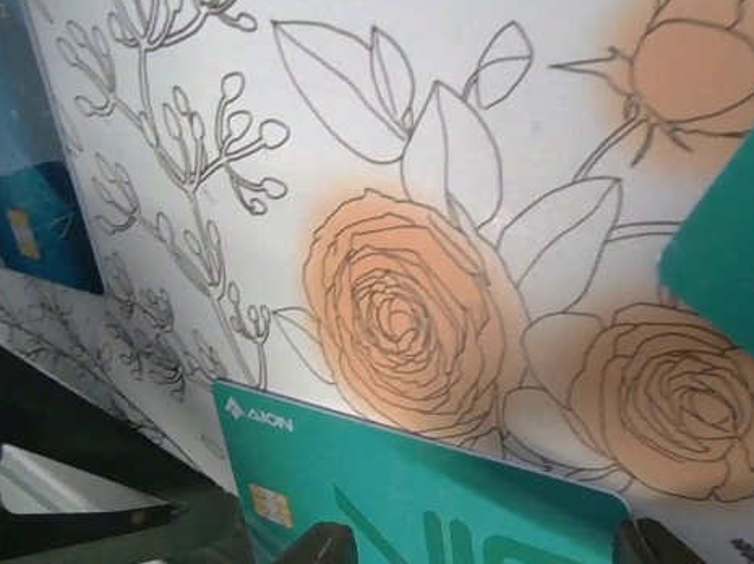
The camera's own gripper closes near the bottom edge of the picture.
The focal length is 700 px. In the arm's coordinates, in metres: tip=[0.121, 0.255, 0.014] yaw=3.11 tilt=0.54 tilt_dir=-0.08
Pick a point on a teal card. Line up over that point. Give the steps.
Teal card: at (485, 535)
Spot straight below the gripper: (530, 516)
Offset right in the picture: about -0.009 m
Offset up in the picture: about -0.007 m
Picture right, in the arm's axes = (cos(yaw), sin(yaw)) = (cos(3.11), sin(3.11)) = (-1.000, 0.032)
Picture up, in the arm's axes = (-sin(yaw), cos(yaw)) = (-0.032, -1.000)
Move = offset right * picture right + offset up * picture up = -0.009 * (-1.000, 0.032) + (-0.007) * (-0.032, -1.000) = (0.009, 0.007) m
Goal = tip + move = (0.121, 0.255) + (0.009, 0.007) = (0.130, 0.262) m
Distance to move = sqrt(0.009^2 + 0.007^2) = 0.011 m
Lined up before moving (within 0.02 m)? 0.011 < 0.02, so yes
